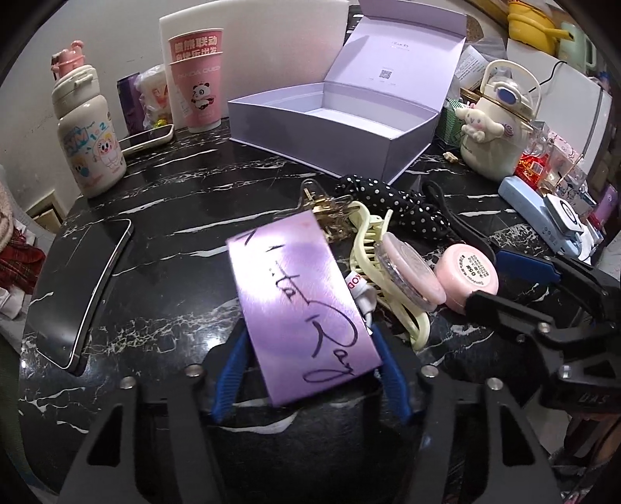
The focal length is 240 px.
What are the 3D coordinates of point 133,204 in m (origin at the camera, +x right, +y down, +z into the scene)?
(-0.190, -0.063, 0.200)

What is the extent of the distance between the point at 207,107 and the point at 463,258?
38.8 centimetres

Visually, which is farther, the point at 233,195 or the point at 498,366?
the point at 233,195

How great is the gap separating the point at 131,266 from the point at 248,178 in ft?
0.459

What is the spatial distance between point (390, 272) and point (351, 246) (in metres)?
0.056

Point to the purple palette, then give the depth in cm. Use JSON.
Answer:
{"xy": [299, 305], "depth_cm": 10.3}

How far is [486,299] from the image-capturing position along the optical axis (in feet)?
0.318

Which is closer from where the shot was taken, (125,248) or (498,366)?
(498,366)

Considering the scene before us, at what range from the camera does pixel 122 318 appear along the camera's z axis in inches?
4.81

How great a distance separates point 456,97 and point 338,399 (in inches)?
17.74

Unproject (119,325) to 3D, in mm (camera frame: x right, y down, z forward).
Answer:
(-129, 43, 119)

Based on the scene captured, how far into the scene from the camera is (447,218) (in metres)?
0.176

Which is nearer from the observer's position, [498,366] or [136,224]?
[498,366]

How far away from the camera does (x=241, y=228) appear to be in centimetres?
17.7

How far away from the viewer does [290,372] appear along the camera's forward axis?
0.090 meters

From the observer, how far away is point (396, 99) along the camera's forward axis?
12.03 inches

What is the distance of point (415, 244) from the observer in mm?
175

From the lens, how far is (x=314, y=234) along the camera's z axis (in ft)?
0.395
